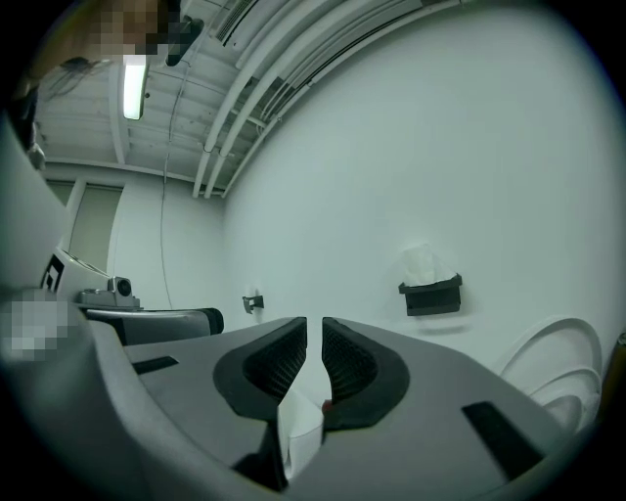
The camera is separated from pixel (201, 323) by 8.1 centimetres.
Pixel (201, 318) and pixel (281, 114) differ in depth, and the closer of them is pixel (201, 318).
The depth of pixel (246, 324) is 126.5 centimetres.
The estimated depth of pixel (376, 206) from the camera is 52.1 centimetres.
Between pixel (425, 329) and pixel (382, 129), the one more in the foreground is pixel (425, 329).
